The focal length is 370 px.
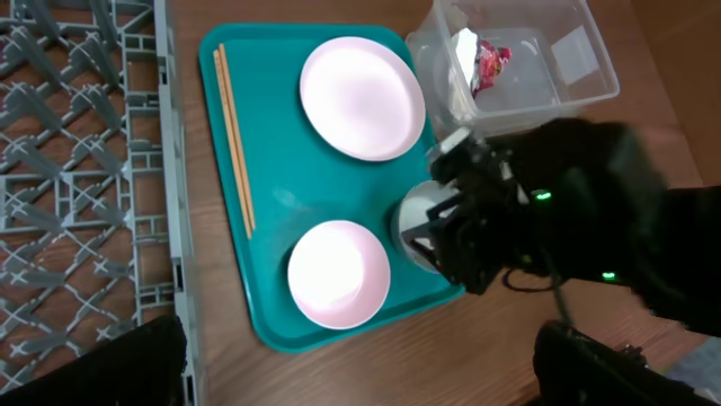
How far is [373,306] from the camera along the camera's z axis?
16.64 inches

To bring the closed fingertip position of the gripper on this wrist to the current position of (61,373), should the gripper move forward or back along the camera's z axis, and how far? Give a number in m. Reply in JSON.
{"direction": "back", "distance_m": 0.033}

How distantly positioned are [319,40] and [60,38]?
0.298 m

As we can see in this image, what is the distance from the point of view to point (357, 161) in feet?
1.647

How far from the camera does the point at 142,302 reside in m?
0.368

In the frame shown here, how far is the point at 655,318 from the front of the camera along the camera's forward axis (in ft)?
2.136

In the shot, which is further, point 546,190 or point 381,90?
point 381,90

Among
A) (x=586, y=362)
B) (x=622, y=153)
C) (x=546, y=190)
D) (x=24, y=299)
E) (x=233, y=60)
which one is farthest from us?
(x=233, y=60)

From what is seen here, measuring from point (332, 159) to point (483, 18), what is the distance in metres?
0.361

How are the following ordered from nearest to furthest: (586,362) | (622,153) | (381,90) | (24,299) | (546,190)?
1. (586,362)
2. (622,153)
3. (546,190)
4. (24,299)
5. (381,90)

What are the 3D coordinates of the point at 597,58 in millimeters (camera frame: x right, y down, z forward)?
(392, -244, 604)

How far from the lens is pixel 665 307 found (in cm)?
21.9

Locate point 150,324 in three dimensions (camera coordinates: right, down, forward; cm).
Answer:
(-4.9, 2.7, 8.3)

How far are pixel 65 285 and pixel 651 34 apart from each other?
117.3 cm

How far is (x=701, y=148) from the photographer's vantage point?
0.801m

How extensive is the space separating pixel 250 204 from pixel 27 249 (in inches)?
8.13

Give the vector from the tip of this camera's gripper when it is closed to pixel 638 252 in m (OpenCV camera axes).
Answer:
(0.166, -0.005, 0.122)

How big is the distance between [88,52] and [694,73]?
1.089 m

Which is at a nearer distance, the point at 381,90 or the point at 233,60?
the point at 233,60

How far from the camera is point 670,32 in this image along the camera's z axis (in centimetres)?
80.8

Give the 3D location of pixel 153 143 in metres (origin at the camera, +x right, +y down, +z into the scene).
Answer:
(-0.232, -0.067, 0.405)

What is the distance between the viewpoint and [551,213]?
23.9cm

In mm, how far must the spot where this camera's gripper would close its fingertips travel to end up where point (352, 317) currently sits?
335

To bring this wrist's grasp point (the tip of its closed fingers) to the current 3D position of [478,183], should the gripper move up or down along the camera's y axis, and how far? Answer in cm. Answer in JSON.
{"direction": "up", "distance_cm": 5.1}

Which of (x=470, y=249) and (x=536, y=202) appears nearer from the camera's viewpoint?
(x=536, y=202)

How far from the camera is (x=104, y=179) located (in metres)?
0.379

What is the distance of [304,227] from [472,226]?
0.223 metres
